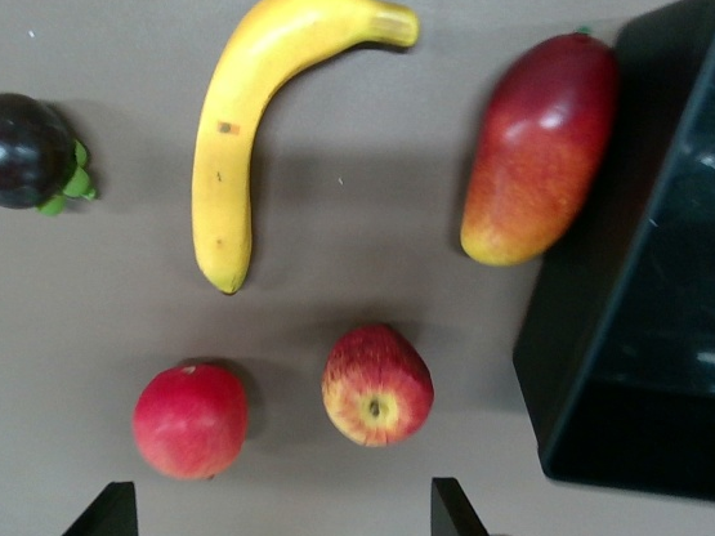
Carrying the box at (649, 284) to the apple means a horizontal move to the left in the frame.
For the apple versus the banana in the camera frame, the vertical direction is down.
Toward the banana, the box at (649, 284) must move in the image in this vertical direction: up.
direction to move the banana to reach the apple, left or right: right
